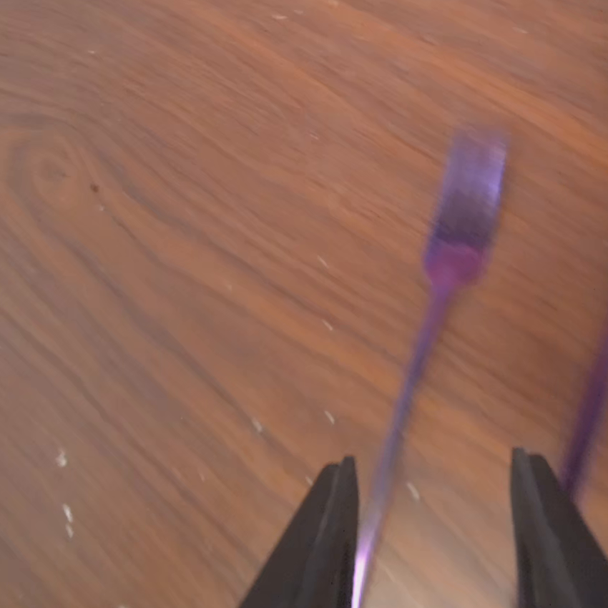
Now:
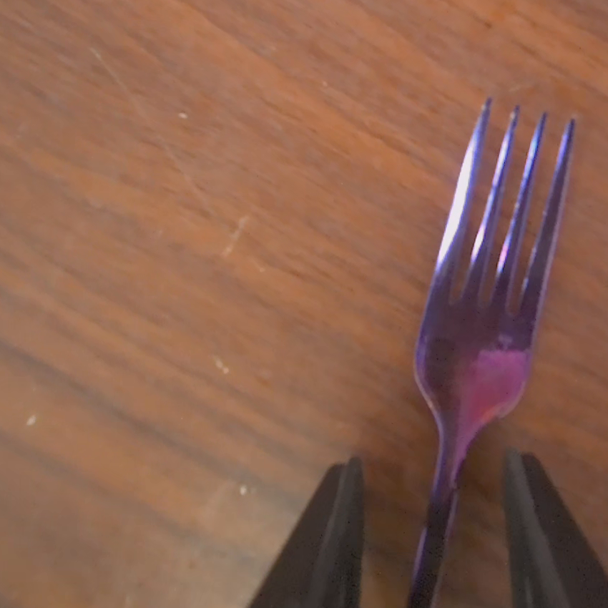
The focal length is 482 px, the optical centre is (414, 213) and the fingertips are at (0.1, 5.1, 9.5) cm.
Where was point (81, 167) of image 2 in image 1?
[264, 162]
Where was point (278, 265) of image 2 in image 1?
[356, 212]
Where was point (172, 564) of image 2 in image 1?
[290, 360]
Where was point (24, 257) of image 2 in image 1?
[233, 205]
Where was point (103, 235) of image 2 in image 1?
[271, 195]
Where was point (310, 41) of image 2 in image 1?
[381, 100]
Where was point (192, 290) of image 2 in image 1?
[312, 223]
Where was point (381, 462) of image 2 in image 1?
[400, 315]
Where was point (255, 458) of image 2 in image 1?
[336, 309]
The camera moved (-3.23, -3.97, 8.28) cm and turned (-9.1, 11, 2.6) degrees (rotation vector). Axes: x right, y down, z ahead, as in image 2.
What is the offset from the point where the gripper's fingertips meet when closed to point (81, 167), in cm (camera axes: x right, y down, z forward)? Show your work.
Match in image 1: (264, 162)
Lens distortion: small
Corrected for the turn = (264, 162) rotated by (9.1, -11, -2.6) degrees = (143, 84)
Parallax in y = 84 − 167 = -83 px
Pixels from centre = 84 − 213 = -129 px
Depth = (focal length × move down − pixels from centre × move ahead) ÷ parallax = (482 × (-3.97) − (-129) × 8.28) ÷ (-83) = (-1913.54 − (-1068.12)) ÷ (-83) = -845.42 ÷ (-83) = 10.2 cm
Right of the camera = (x − centre x) × depth ÷ focal length = (81 − 414) × 10.2 ÷ 482 = -7.0 cm
Down from the camera = (y − centre y) × depth ÷ focal length = (167 − 213) × 10.2 ÷ 482 = -1.0 cm
Offset = (right, down, depth) − fingertips = (-7.0, -1.0, 10.2) − (0.1, 5.1, 9.5) = (-7.1, -6.1, 0.7) cm
Between the fingers? no
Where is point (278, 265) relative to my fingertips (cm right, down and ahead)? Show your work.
Match in image 1: (356, 212)
Lens distortion: small
Corrected for the turn = (356, 212) rotated by (9.1, -11, -2.6) degrees = (255, 138)
Parallax in y = 138 − 265 = -127 px
Pixels from centre = 138 − 213 = -75 px
Depth = (focal length × move down − pixels from centre × move ahead) ÷ parallax = (482 × (-3.97) − (-75) × 8.28) ÷ (-127) = (-1913.54 − (-621)) ÷ (-127) = -1292.54 ÷ (-127) = 10.2 cm
Right of the camera = (x − centre x) × depth ÷ focal length = (278 − 414) × 10.2 ÷ 482 = -2.9 cm
Down from the camera = (y − centre y) × depth ÷ focal length = (265 − 213) × 10.2 ÷ 482 = 1.1 cm
Offset = (right, down, depth) − fingertips = (-2.9, 1.1, 10.2) − (0.1, 5.1, 9.5) = (-3.0, -4.0, 0.7) cm
Between the fingers? no
